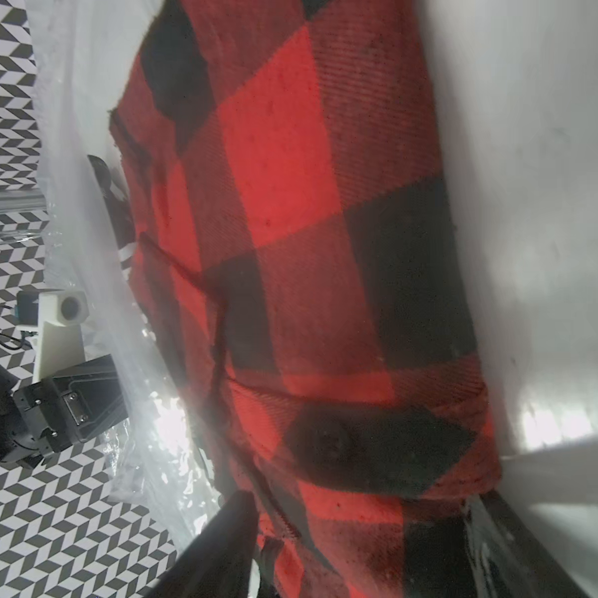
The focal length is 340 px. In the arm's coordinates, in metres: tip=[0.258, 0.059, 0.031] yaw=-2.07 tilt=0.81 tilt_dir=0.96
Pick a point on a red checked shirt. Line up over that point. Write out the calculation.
Red checked shirt: at (297, 283)
Going straight down, the gripper lands at: (338, 498)
Error right in the picture ~ -0.021 m
Error up in the picture ~ 0.053 m
Picture right, in the arm's axes = (cos(yaw), sin(yaw)) = (cos(-2.07), sin(-2.07)) = (-0.479, -0.878)
Picture up, in the arm's axes = (-sin(yaw), cos(yaw)) = (0.878, -0.479)
Move = error right * picture right + error up * picture up = -0.021 * (-0.479, -0.878) + 0.053 * (0.878, -0.479) = (0.057, -0.007) m
New position = tip + move = (0.258, 0.059) + (0.057, -0.007) = (0.315, 0.052) m
Distance to move = sqrt(0.057**2 + (-0.007)**2) = 0.057 m
Lined up already (within 0.02 m)? 0.057 >= 0.02, so no
